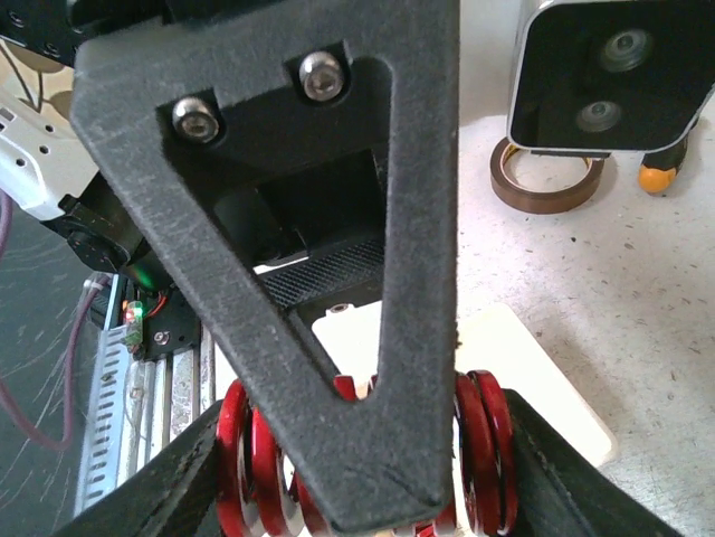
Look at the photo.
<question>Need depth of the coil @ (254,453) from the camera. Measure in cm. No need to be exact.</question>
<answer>Maybe 8cm.</answer>
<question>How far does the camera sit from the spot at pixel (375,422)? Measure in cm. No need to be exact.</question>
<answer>That's 6cm.</answer>
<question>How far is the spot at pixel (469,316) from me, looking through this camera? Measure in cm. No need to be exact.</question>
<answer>It's roughly 36cm from the lens.</answer>
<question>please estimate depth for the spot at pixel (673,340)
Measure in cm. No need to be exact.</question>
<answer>Its depth is about 31cm.</answer>
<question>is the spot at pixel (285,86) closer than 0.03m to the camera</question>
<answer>nope</answer>
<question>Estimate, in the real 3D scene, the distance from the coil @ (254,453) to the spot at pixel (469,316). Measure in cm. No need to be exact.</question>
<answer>About 31cm apart.</answer>
